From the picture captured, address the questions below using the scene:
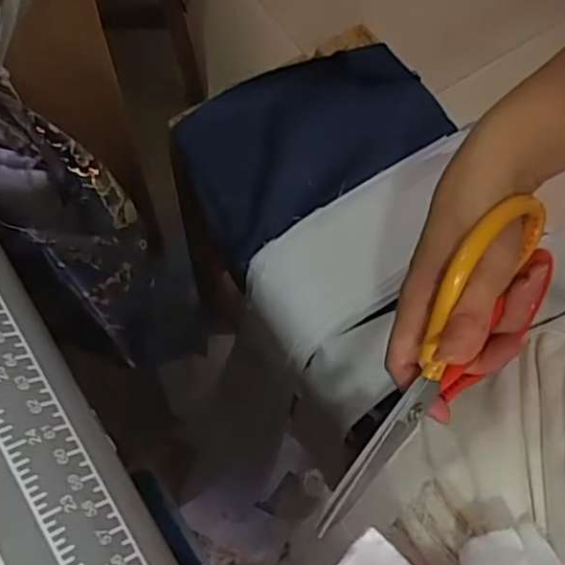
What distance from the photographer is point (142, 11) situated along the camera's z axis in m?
1.011

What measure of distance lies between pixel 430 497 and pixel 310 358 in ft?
0.687

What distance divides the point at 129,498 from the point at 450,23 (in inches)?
68.28

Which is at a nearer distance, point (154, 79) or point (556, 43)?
point (154, 79)

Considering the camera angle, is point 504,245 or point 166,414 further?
point 166,414

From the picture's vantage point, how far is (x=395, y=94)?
0.617m

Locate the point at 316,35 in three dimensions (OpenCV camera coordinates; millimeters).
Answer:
(88, -639, 1722)

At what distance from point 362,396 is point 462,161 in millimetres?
231

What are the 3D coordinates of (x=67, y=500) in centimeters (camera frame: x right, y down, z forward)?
(-7.0, 7.1, 21.0)

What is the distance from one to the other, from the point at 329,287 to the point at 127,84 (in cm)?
74.0

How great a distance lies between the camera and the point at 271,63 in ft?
4.681

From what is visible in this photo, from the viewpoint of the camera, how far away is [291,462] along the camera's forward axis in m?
0.909

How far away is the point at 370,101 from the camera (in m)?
0.611

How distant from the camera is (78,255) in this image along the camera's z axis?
0.407 m

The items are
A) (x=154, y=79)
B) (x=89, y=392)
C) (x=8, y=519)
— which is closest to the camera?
(x=8, y=519)

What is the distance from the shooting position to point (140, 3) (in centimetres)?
100.0

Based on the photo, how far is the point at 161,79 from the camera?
1.125 m

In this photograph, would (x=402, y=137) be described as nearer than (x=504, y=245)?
No

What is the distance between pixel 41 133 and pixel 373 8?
1.466 metres

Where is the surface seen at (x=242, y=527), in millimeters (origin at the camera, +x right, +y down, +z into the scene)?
(-54, 334, 876)

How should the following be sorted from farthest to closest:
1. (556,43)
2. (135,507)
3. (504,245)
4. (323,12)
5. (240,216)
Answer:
(323,12) → (556,43) → (240,216) → (504,245) → (135,507)

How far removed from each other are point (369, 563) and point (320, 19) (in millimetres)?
1623

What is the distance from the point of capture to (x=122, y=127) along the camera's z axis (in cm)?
72.2
